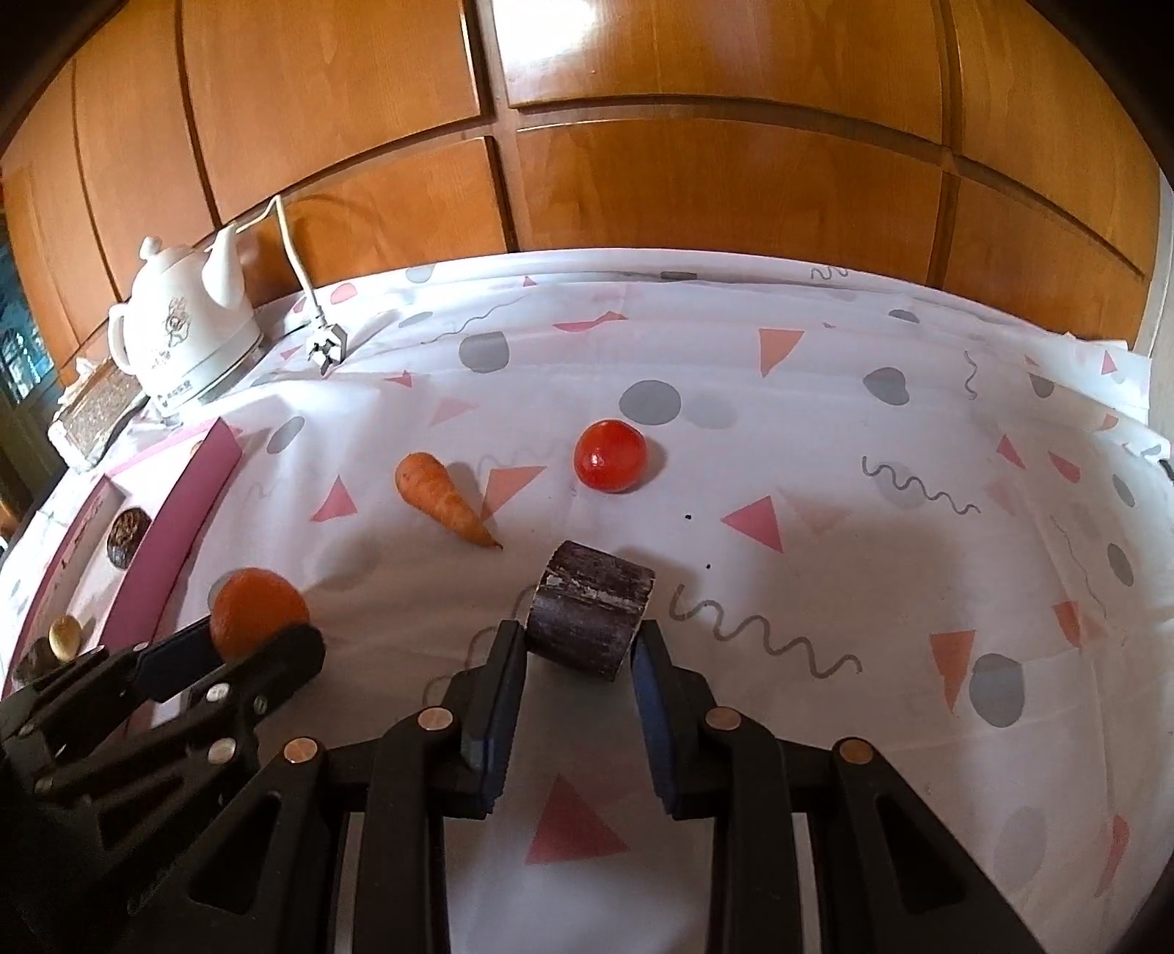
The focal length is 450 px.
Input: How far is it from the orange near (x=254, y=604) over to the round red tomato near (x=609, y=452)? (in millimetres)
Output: around 140 mm
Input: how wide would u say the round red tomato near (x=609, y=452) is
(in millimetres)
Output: around 28 mm
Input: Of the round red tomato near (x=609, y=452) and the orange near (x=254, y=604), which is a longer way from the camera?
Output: the round red tomato
